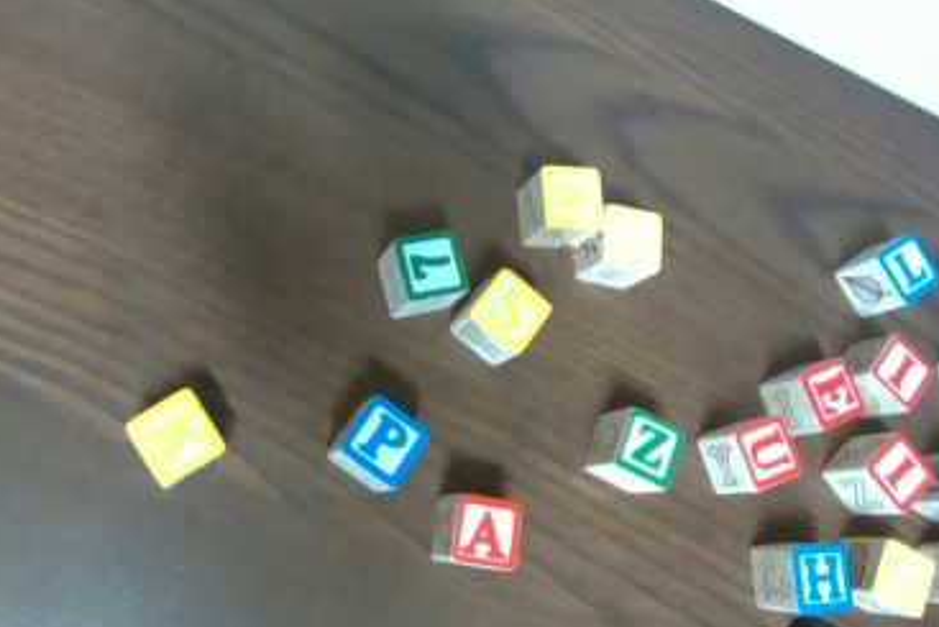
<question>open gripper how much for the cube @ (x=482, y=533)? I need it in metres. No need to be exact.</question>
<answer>About 0.04 metres.</answer>
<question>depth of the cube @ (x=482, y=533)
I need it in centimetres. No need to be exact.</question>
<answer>Somewhere near 35 centimetres.</answer>
